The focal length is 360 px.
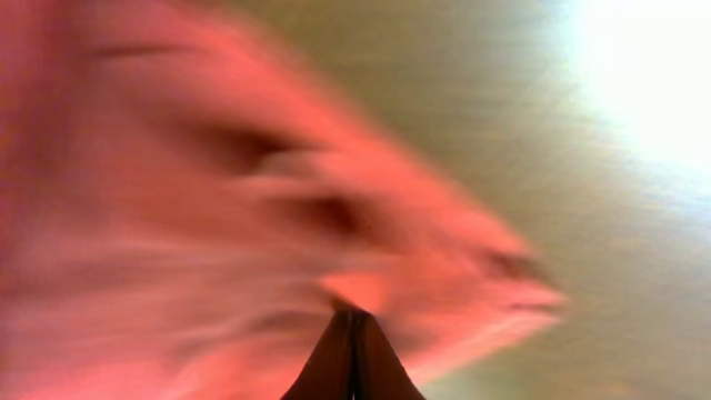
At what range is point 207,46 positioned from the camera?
2.42 inches

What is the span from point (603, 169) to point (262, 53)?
0.071m

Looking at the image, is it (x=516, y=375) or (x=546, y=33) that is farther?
(x=516, y=375)

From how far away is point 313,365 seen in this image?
0.213ft

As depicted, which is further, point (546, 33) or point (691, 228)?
point (691, 228)

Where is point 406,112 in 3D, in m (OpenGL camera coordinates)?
(0.010, 0.016, -0.067)

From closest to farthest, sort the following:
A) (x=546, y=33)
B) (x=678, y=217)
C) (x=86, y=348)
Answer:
(x=546, y=33)
(x=678, y=217)
(x=86, y=348)

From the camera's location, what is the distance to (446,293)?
93mm

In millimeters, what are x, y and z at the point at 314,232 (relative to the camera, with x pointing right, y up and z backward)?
(-8, -8, -82)

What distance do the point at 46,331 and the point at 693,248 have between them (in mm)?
168

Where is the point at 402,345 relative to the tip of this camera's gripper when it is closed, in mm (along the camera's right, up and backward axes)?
(15, -7, -9)

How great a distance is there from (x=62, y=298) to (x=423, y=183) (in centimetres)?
9.6

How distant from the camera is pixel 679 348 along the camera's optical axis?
10.8 centimetres

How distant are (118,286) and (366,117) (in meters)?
0.075

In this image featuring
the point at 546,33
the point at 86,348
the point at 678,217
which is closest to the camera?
the point at 546,33

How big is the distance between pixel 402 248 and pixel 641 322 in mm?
76

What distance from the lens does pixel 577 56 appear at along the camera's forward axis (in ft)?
0.200

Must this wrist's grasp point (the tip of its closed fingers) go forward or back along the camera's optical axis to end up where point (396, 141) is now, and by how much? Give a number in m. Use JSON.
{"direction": "back", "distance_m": 0.024}

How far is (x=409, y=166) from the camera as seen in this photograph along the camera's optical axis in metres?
0.073

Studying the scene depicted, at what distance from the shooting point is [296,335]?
10.0 cm

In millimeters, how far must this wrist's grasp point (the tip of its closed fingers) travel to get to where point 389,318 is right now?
11

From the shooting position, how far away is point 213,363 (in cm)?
10.6

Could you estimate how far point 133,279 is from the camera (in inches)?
3.50

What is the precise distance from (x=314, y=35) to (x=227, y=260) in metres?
0.055

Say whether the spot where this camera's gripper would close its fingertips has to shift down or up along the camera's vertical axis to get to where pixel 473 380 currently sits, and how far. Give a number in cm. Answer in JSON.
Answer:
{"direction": "down", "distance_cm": 2.4}

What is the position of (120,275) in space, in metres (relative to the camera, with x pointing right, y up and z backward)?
(-0.057, -0.019, -0.088)

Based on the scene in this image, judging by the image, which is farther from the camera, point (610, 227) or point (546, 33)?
point (610, 227)
